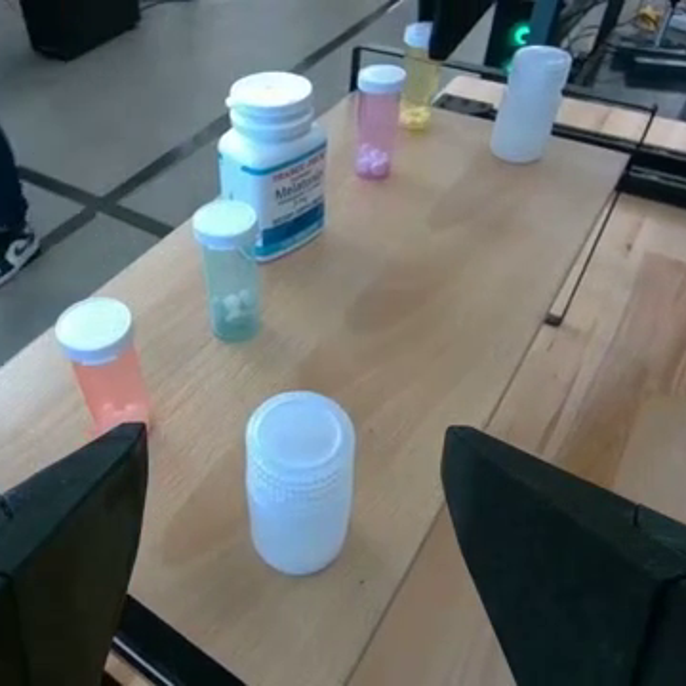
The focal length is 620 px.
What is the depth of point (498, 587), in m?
0.088
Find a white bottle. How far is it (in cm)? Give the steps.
Pixel: (298, 483)
Edges: (244, 483), (353, 483)
Size in the image = 353 − 244 = 109 px
Real size ≈ 3.3 cm
Distance from the camera = focal length × real size ÷ size in the image = 620 × 3.3 ÷ 109 = 18.8 cm
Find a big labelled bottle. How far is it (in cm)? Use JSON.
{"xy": [273, 162], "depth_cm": 29.2}
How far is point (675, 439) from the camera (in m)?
0.412
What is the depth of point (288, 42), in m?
3.098
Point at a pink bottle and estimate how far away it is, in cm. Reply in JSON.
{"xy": [105, 363], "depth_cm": 21.5}
